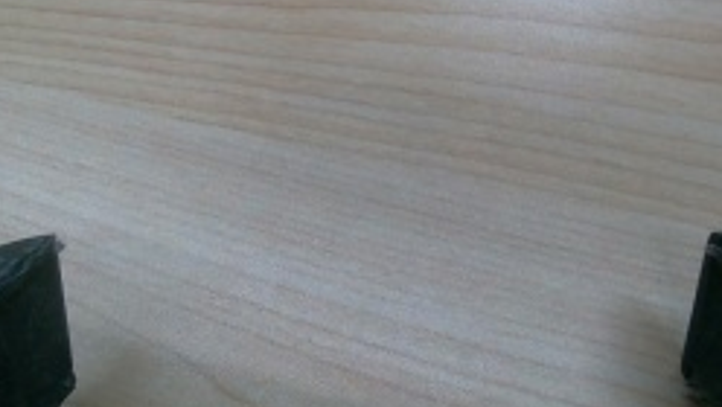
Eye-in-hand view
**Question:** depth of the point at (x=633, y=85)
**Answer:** Approximately 12.2 centimeters.

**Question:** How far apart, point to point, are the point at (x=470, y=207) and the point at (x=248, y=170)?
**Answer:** Close to 4.0 centimeters.

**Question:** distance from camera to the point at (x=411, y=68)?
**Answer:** I'd estimate 12.5 centimeters.

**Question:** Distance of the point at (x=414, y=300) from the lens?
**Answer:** About 10.2 centimeters from the camera.

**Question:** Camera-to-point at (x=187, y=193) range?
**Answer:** The camera is 11.3 centimeters from the point at (x=187, y=193).

